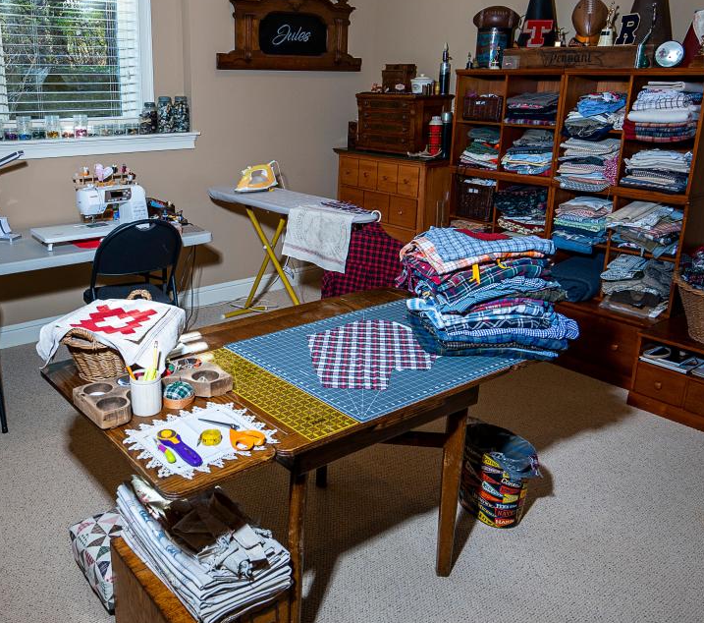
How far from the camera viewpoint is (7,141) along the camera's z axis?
3.89m

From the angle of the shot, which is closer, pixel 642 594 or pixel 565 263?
pixel 642 594

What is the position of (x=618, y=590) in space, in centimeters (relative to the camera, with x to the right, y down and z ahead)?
(83, 87, 241)

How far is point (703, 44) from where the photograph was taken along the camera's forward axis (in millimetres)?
3560

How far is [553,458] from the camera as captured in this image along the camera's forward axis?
10.4ft

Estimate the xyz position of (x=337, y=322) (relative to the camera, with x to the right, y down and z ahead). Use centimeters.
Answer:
(-5, 4, 241)

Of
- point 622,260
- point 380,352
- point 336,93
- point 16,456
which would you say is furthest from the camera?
point 336,93

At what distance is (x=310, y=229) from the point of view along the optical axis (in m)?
4.00

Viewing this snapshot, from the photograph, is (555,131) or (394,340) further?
(555,131)

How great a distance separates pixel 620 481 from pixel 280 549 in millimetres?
1694

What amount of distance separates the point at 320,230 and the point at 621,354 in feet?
5.30

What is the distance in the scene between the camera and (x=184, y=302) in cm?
482

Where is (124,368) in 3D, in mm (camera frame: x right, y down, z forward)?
(-577, 143, 1936)

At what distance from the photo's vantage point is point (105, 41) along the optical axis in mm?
4259

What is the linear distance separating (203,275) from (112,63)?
53.2 inches

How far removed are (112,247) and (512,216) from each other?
2.18 m

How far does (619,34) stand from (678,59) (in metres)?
0.45

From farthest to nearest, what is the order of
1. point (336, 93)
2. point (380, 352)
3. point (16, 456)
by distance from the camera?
point (336, 93), point (16, 456), point (380, 352)

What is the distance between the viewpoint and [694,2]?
150 inches

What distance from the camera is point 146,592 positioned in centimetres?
182

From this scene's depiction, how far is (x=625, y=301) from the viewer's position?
391cm

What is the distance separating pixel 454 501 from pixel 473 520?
1.59ft

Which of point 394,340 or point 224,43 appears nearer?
point 394,340
